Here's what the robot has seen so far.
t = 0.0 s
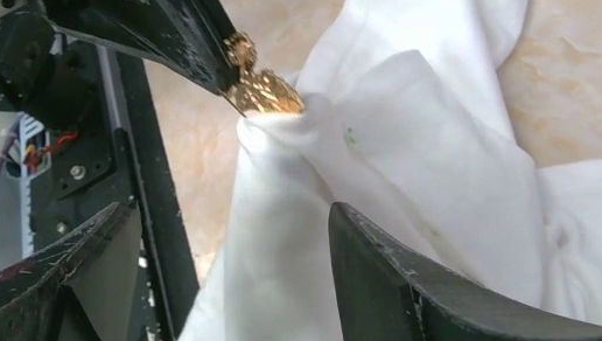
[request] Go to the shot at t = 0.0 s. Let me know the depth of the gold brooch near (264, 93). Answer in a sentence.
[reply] From the lens, the gold brooch near (264, 93) is about 5.8 inches away.
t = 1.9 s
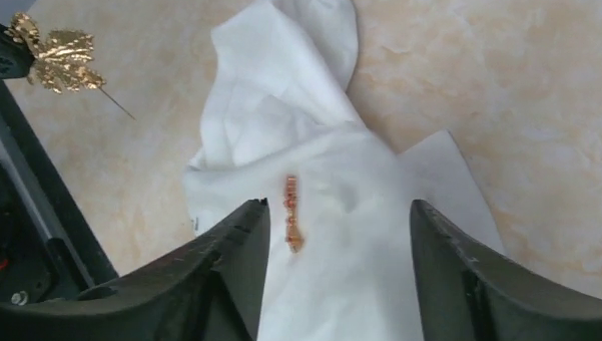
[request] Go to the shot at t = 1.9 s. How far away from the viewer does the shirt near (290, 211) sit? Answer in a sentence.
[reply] The depth of the shirt near (290, 211) is 10.6 inches.
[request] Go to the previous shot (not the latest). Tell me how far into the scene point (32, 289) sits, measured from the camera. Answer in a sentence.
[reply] Along the camera's viewing axis, point (32, 289) is 3.1 inches out.
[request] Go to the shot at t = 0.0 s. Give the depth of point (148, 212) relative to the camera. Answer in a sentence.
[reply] Along the camera's viewing axis, point (148, 212) is 16.9 inches out.
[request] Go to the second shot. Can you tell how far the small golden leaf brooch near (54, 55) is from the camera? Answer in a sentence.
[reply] The small golden leaf brooch near (54, 55) has a depth from the camera of 7.6 inches.
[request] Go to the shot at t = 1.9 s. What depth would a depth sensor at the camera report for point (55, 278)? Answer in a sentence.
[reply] The range from the camera to point (55, 278) is 17.3 inches.
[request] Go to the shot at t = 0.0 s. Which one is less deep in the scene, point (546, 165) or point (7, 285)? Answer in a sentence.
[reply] Between point (546, 165) and point (7, 285), the lens is nearest to point (7, 285).
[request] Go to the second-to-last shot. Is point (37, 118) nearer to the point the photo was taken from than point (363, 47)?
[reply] No
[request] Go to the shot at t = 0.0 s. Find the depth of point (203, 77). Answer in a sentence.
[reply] Point (203, 77) has a depth from the camera of 6.3 inches.
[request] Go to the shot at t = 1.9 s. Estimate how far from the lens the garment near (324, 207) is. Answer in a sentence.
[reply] The garment near (324, 207) is at a depth of 10.1 inches.
